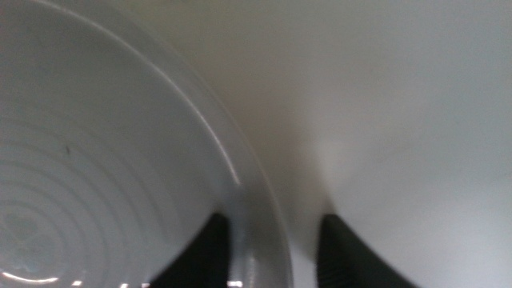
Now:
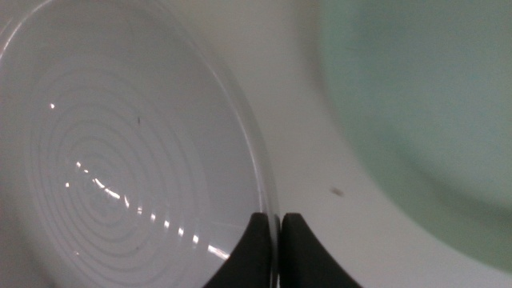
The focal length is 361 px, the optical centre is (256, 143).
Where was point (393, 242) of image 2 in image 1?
out of view
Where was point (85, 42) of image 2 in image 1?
out of view
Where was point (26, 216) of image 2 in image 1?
out of view
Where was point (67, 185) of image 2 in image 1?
out of view
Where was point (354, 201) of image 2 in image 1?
out of view
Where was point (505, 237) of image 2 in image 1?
out of view
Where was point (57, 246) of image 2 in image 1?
out of view
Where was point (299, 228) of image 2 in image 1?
on the gripper
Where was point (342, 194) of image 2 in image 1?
out of view
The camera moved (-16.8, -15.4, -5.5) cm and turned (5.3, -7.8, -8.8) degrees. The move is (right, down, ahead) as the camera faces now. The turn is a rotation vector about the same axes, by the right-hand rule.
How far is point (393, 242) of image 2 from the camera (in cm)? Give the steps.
In image 1: out of view, so can't triangulate
Estimated depth: about 17.8 cm
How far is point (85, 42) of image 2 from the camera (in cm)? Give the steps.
In image 1: out of view, so can't triangulate
Estimated depth: about 15.7 cm
